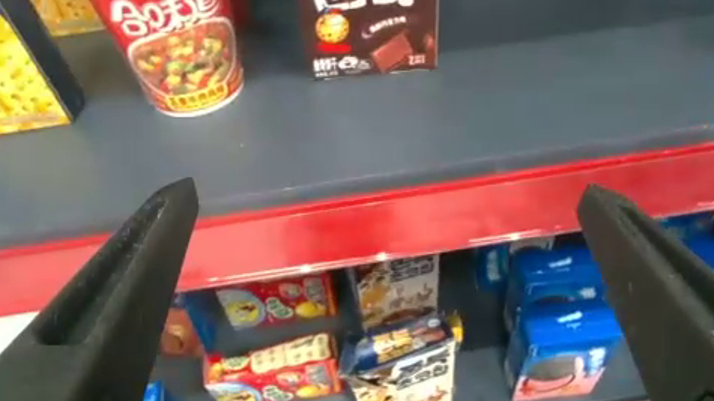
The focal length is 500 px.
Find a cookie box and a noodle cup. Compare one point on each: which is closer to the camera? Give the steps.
Cookie box: at (364, 9), depth ~ 31.2 cm
Noodle cup: at (173, 29), depth ~ 28.1 cm
Comparison: 28.1 < 31.2
Closer: noodle cup
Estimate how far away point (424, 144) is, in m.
0.29
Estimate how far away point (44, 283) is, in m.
0.27
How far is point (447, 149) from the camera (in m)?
0.29
